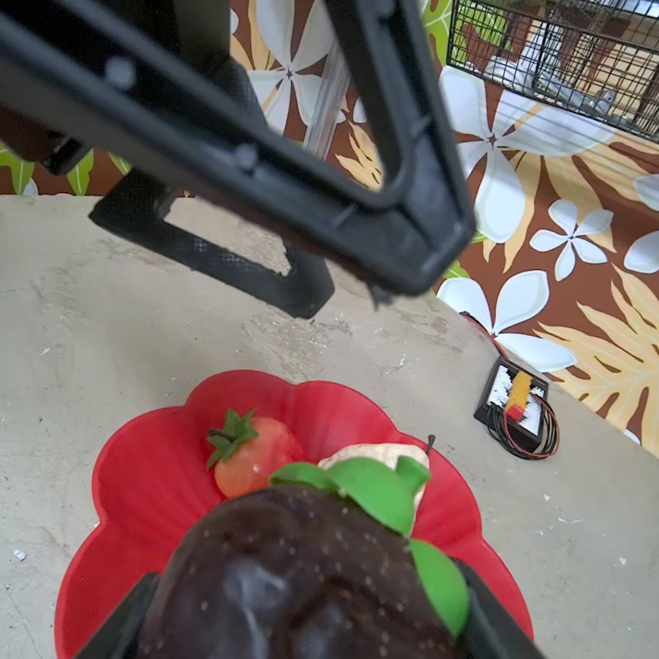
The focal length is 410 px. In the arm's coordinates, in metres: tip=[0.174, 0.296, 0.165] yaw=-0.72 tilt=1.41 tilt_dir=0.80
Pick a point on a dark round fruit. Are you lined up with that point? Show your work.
Dark round fruit: pixel (292, 629)
Going straight down, the gripper lands at: (292, 594)
Offset right in the picture ≈ -0.009 m
Offset up in the picture ≈ -0.020 m
Picture right, in the arm's axes = (cos(yaw), sin(yaw)) = (cos(-0.72), sin(-0.72)) = (0.752, -0.659)
Picture up, in the arm's axes = (-sin(yaw), cos(yaw)) = (0.659, 0.752)
Move = offset right × picture right + offset up × picture up = -0.009 × (0.752, -0.659) + (-0.020) × (0.659, 0.752) = (-0.020, -0.009) m
New position = tip + move = (0.174, 0.296) + (-0.020, -0.009) = (0.154, 0.287) m
Length of the move = √((-0.020)² + (-0.009)²) = 0.022 m
Lined up (within 0.02 m)? 0.022 ≥ 0.02, so no
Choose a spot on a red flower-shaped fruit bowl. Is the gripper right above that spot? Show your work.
Red flower-shaped fruit bowl: pixel (155, 490)
Going straight down, the gripper lands at: (292, 594)
Offset right in the picture ≈ -0.049 m
Offset up in the picture ≈ 0.115 m
Picture right, in the arm's axes = (cos(yaw), sin(yaw)) = (cos(-0.72), sin(-0.72)) = (0.752, -0.659)
Picture up, in the arm's axes = (-sin(yaw), cos(yaw)) = (0.659, 0.752)
Move = offset right × picture right + offset up × picture up = -0.049 × (0.752, -0.659) + 0.115 × (0.659, 0.752) = (0.039, 0.119) m
New position = tip + move = (0.174, 0.296) + (0.039, 0.119) = (0.213, 0.415) m
Length of the move = √(0.039² + 0.119²) = 0.125 m
Lined up (within 0.02 m)? 0.125 ≥ 0.02, so no
